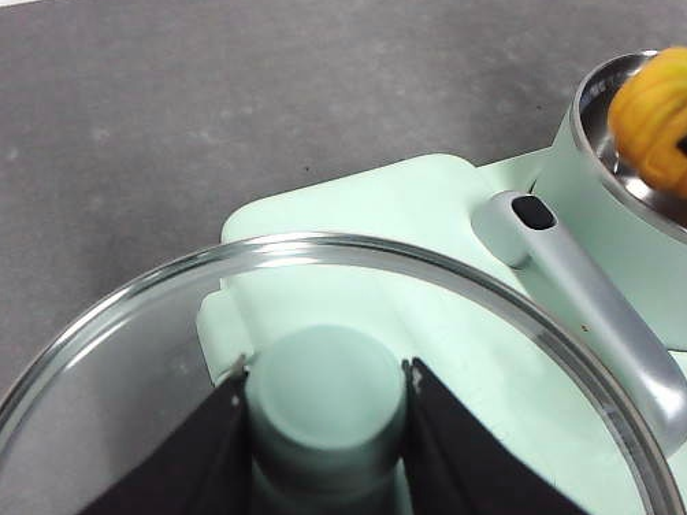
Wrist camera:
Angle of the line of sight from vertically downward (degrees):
36
